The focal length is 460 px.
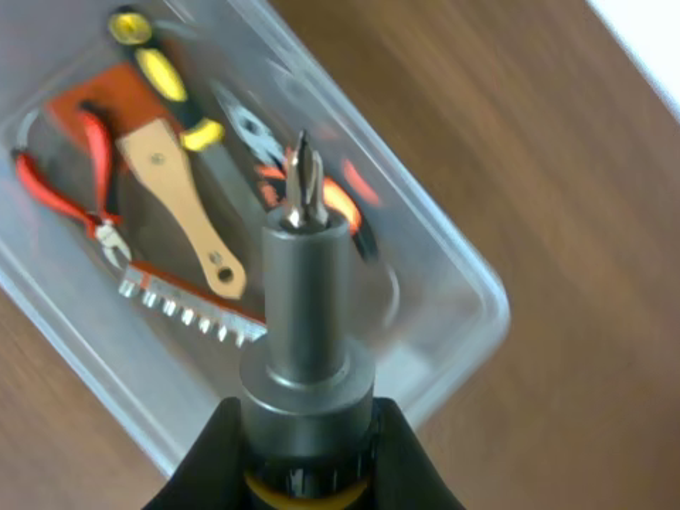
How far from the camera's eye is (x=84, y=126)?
30.1 cm

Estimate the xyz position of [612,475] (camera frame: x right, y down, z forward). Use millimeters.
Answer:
(201, 163, 353)

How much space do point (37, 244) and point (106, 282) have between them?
0.055 meters

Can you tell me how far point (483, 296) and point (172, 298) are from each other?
19.8 centimetres

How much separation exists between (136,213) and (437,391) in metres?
0.227

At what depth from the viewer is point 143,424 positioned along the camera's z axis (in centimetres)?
30.5

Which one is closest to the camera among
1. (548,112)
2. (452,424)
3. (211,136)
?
(211,136)

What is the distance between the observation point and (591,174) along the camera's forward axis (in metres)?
0.363

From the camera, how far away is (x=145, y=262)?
0.308 meters

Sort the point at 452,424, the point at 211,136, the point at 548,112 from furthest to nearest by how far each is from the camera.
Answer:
1. the point at 548,112
2. the point at 452,424
3. the point at 211,136

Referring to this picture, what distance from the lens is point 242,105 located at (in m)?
0.321

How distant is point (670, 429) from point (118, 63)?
488mm

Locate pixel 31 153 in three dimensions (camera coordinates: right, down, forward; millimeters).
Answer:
(-215, -71, 303)

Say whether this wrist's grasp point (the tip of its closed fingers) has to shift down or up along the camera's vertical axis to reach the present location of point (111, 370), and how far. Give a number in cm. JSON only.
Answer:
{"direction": "down", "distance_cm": 4.5}

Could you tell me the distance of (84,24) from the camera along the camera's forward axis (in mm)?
313

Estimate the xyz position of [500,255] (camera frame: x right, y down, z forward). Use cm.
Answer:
(11.8, 0.0, 35.0)

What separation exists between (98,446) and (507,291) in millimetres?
310

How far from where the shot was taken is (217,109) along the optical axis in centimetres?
30.7

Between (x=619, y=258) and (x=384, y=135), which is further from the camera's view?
(x=619, y=258)

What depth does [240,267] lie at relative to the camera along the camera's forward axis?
0.996 feet

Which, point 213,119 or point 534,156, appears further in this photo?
point 534,156

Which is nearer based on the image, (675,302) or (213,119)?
(213,119)

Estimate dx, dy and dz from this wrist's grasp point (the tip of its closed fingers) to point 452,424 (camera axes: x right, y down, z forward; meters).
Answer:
(0.088, 0.087, 0.243)

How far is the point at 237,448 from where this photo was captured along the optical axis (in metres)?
0.073

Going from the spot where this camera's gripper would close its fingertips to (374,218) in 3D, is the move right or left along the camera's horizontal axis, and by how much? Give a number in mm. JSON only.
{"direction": "right", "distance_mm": 31}

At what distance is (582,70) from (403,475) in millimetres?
392

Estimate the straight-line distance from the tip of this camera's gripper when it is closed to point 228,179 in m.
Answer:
0.238
